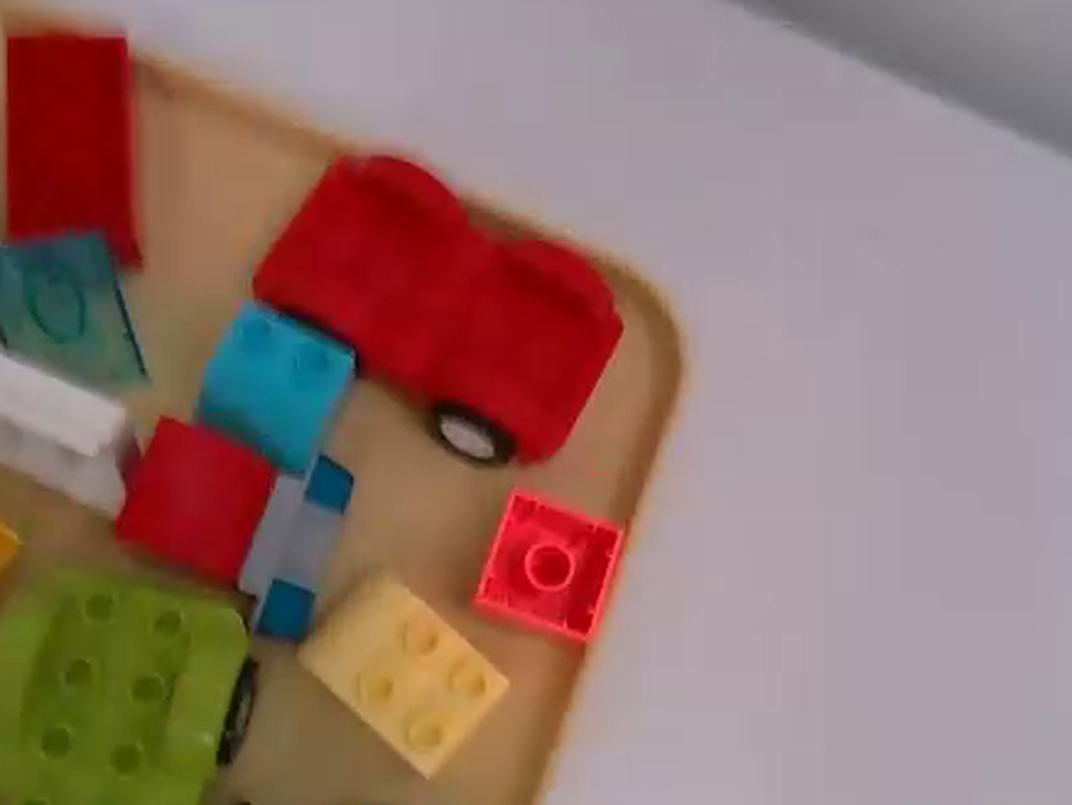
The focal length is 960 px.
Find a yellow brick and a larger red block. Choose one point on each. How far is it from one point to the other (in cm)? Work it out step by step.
Yellow brick: at (410, 676), depth ≈ 23.8 cm
Larger red block: at (67, 79), depth ≈ 25.8 cm
Gap in the image plane ≈ 18.5 cm
Depth gap = 25.8 − 23.8 = 2.0 cm
Straight-line distance = √(gap in the image plane² + depth gap²) = √(18.5² + 2.0²) = 18.6 cm
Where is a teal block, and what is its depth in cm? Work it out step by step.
Position in the image: (57, 300)
Edge pixels: (1, 335), (123, 298)
Span in the image = √((123 − 1)² + (335 − 298)²) = 127 px
Physical span ≈ 3.1 cm
Distance from the camera = focal length × physical span ÷ span in the image = 960 × 3.1 ÷ 127 = 23.4 cm
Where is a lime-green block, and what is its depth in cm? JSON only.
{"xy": [116, 685], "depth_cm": 22.2}
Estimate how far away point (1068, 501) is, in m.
0.308
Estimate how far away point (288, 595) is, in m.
0.243
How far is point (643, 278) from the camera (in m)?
0.289
